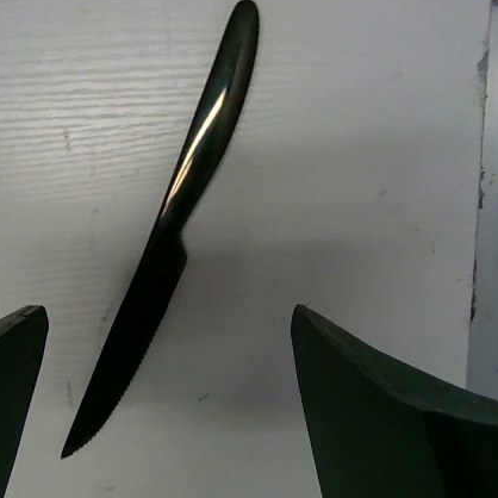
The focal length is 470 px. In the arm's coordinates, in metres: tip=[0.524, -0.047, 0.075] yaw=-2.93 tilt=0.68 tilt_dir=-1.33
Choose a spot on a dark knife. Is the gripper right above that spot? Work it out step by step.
Dark knife: at (217, 113)
Spot straight below the gripper: (176, 279)
Error right in the image: about 0.017 m
Error up in the image: about 0.069 m
Image right, in the arm's axes = (cos(yaw), sin(yaw)) = (cos(-2.93), sin(-2.93)) = (-0.978, -0.210)
Image up, in the arm's axes = (-sin(yaw), cos(yaw)) = (0.210, -0.978)
Move = error right * image right + error up * image up = 0.017 * (-0.978, -0.210) + 0.069 * (0.210, -0.978) = (-0.002, -0.071) m
New position = tip + move = (0.524, -0.047) + (-0.002, -0.071) = (0.522, -0.118) m
Length of the move = sqrt((-0.002)^2 + (-0.071)^2) = 0.071 m
Lined up (within 0.02 m)? 0.071 >= 0.02, so no
